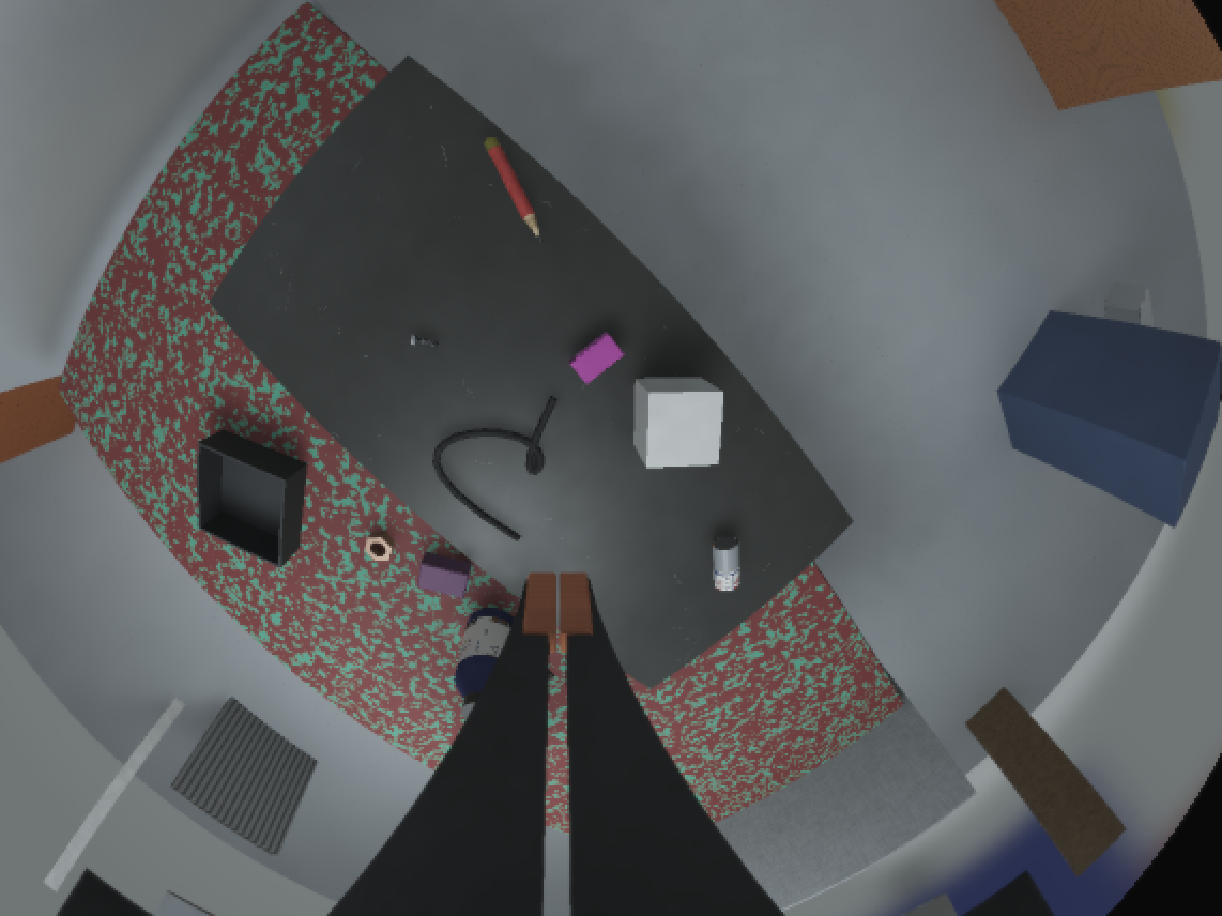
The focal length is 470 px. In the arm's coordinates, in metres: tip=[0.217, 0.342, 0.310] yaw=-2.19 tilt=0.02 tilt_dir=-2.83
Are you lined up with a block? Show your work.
Block: pixel (596, 358)
Going straight down, the gripper lands at: (553, 387)
Offset right in the image ≈ 0.033 m
Offset up in the image ≈ 0.027 m
Image right, in the arm's axes = (cos(yaw), sin(yaw)) = (cos(-2.19), sin(-2.19)) = (-0.580, -0.814)
Image up, in the arm's axes = (-sin(yaw), cos(yaw)) = (0.814, -0.580)
Move = offset right × image right + offset up × image up = 0.033 × (-0.580, -0.814) + 0.027 × (0.814, -0.580) = (0.003, -0.043) m
Target = tip + move = (0.217, 0.342) + (0.003, -0.043) = (0.220, 0.299) m
Distance to move = √(0.003² + (-0.043)²) = 0.043 m
Lined up (within 0.02 m)? 0.043 ≥ 0.02, so no
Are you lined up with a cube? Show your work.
Cube: pixel (677, 422)
Going straight down, the gripper lands at: (553, 387)
Offset right in the image ≈ 0.091 m
Offset up in the image ≈ -0.015 m
Image right, in the arm's axes = (cos(yaw), sin(yaw)) = (cos(-2.19), sin(-2.19)) = (-0.580, -0.814)
Image up, in the arm's axes = (-sin(yaw), cos(yaw)) = (0.814, -0.580)
Move = offset right × image right + offset up × image up = 0.091 × (-0.580, -0.814) + (-0.015) × (0.814, -0.580) = (-0.065, -0.065) m
Target = tip + move = (0.217, 0.342) + (-0.065, -0.065) = (0.152, 0.277) m
Distance to move = √((-0.065)² + (-0.065)²) = 0.092 m
Lined up (within 0.02 m)? 0.092 ≥ 0.02, so no
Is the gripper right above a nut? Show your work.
Nut: pixel (382, 540)
Going straight down, the gripper lands at: (553, 387)
Offset right in the image ≈ -0.163 m
Offset up in the image ≈ -0.144 m
Image right, in the arm's axes = (cos(yaw), sin(yaw)) = (cos(-2.19), sin(-2.19)) = (-0.580, -0.814)
Image up, in the arm's axes = (-sin(yaw), cos(yaw)) = (0.814, -0.580)
Move = offset right × image right + offset up × image up = -0.163 × (-0.580, -0.814) + (-0.144) × (0.814, -0.580) = (-0.023, 0.216) m
Target = tip + move = (0.217, 0.342) + (-0.023, 0.216) = (0.194, 0.558) m
Distance to move = √((-0.023)² + 0.216²) = 0.217 m
Lined up (within 0.02 m)? 0.217 ≥ 0.02, so no
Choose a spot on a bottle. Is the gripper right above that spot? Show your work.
Bottle: pixel (480, 651)
Going straight down, the gripper lands at: (553, 387)
Offset right in the image ≈ -0.066 m
Offset up in the image ≈ -0.228 m
Image right, in the arm's axes = (cos(yaw), sin(yaw)) = (cos(-2.19), sin(-2.19)) = (-0.580, -0.814)
Image up, in the arm's axes = (-sin(yaw), cos(yaw)) = (0.814, -0.580)
Move = offset right × image right + offset up × image up = -0.066 × (-0.580, -0.814) + (-0.228) × (0.814, -0.580) = (-0.147, 0.186) m
Target = tip + move = (0.217, 0.342) + (-0.147, 0.186) = (0.070, 0.528) m
Distance to move = √((-0.147)² + 0.186²) = 0.237 m
Lined up (within 0.02 m)? 0.237 ≥ 0.02, so no
